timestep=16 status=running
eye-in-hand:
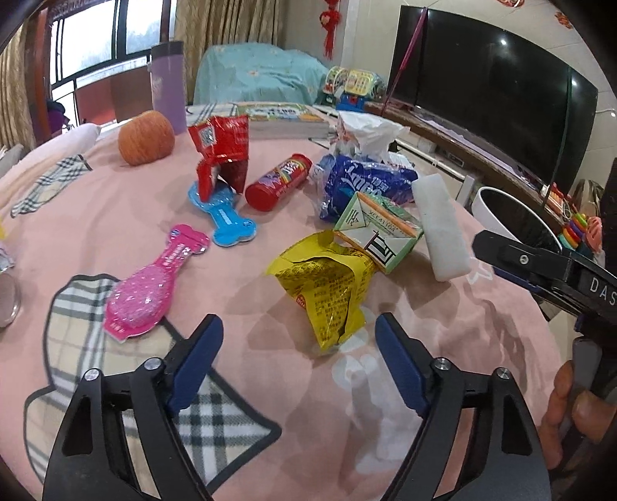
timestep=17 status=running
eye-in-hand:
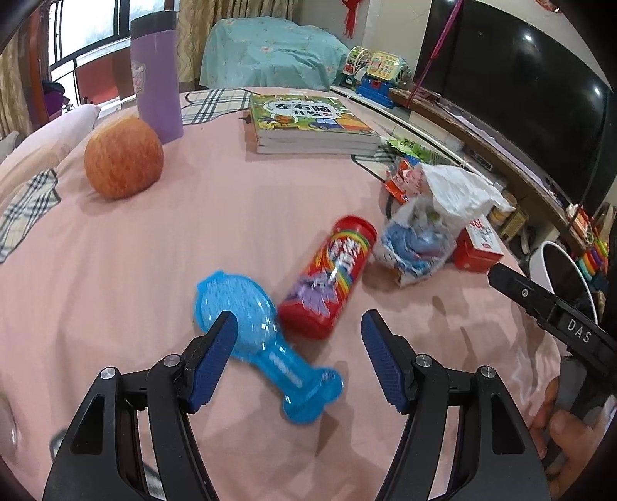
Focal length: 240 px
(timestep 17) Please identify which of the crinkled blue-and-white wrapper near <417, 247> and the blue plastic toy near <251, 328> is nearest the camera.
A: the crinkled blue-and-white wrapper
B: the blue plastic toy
B
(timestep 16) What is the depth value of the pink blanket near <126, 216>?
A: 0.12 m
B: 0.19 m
B
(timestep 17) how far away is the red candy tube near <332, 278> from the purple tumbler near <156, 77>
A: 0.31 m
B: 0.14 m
A
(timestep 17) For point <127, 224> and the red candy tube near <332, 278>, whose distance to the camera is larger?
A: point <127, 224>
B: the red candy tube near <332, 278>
A
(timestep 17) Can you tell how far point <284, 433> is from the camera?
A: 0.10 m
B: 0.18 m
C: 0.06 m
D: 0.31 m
A
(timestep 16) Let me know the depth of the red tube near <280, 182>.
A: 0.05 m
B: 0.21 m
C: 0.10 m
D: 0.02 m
B
